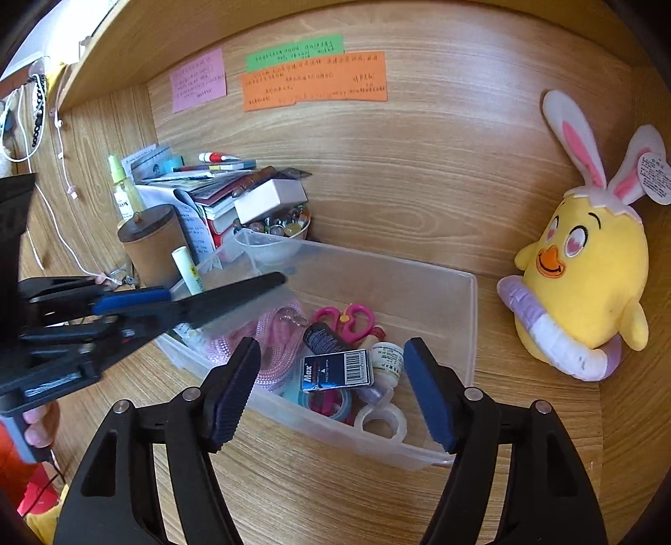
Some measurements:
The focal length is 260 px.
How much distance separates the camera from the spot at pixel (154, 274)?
~29.1cm.

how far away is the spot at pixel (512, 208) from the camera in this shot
~25.0cm.

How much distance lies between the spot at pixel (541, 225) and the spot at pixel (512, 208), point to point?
~4.7cm.

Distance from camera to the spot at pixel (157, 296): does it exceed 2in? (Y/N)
Y.

